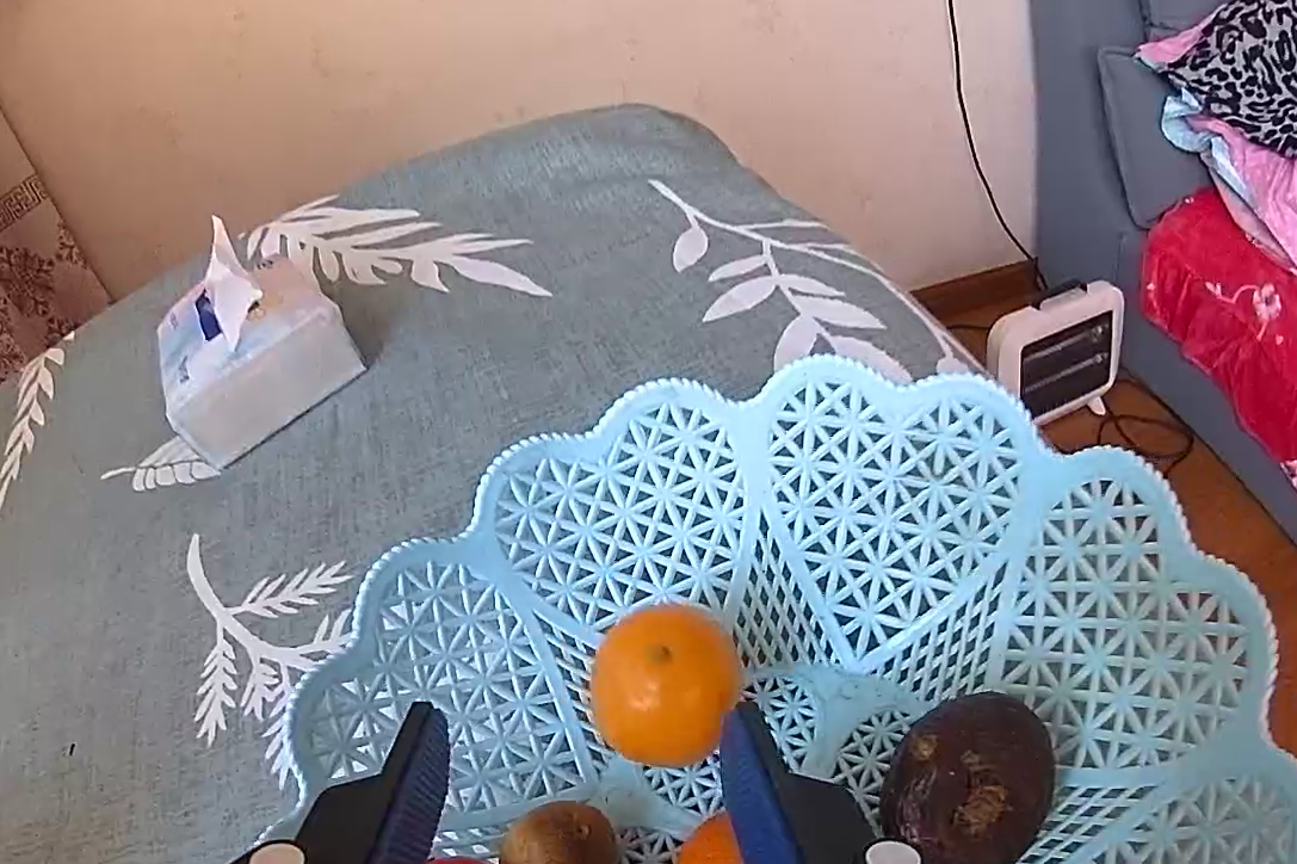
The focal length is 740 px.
Prompt: If someone behind the camera can't find the dark fruit at x=969, y=787, should I say check to the right or left of the orange at x=665, y=683?
Response: right

Prompt: If the dark fruit at x=969, y=787 got shoved toward the orange at x=665, y=683, would it move to the right from the camera's view?
Response: no

Prompt: A scan reads the image's pixels row by row starting from the top. Which does it reach first, the orange at x=665, y=683 or the kiwi?
Response: the orange

